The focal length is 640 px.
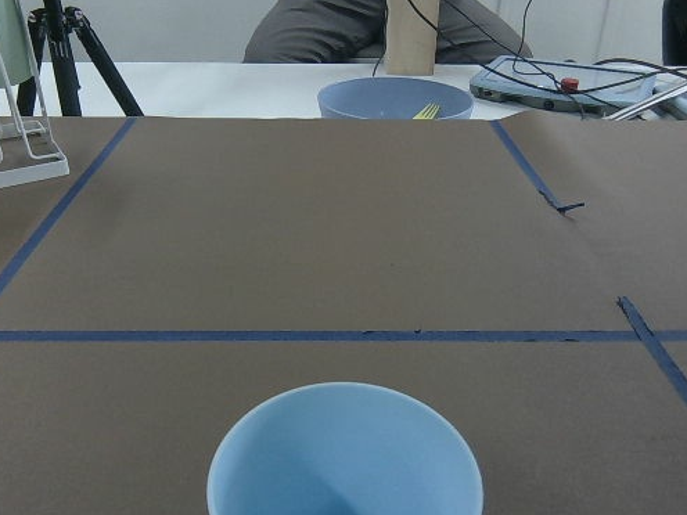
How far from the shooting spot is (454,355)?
36.5cm

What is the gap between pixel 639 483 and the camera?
288mm

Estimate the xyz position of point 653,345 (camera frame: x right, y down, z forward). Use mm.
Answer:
(181, 51, 377)

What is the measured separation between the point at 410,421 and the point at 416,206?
33.9 cm

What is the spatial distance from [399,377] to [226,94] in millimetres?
914

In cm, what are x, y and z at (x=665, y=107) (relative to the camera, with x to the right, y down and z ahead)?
(53.4, -25.0, 107.8)

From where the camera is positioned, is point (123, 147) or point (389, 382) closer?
point (389, 382)

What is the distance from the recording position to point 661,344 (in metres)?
0.379

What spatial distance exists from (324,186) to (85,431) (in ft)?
1.027

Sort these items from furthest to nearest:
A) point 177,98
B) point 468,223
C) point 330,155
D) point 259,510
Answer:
point 177,98, point 330,155, point 468,223, point 259,510

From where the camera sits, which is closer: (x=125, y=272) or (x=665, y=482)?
(x=665, y=482)

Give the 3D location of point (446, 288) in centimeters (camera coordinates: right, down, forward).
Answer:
(6.8, 2.1, 42.6)

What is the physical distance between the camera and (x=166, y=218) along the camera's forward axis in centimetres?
50.6

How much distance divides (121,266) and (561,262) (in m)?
0.308

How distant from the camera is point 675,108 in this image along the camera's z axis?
3.455ft

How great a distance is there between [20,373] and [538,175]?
45.4 cm

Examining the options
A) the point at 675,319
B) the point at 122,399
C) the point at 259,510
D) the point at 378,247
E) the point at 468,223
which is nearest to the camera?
the point at 259,510

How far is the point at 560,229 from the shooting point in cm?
50.2

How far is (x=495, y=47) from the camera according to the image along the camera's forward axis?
4.749ft

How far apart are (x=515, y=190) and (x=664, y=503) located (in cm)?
33.1

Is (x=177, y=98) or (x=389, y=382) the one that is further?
(x=177, y=98)

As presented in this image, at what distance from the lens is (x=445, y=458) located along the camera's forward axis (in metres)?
0.200

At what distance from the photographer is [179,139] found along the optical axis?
0.660m
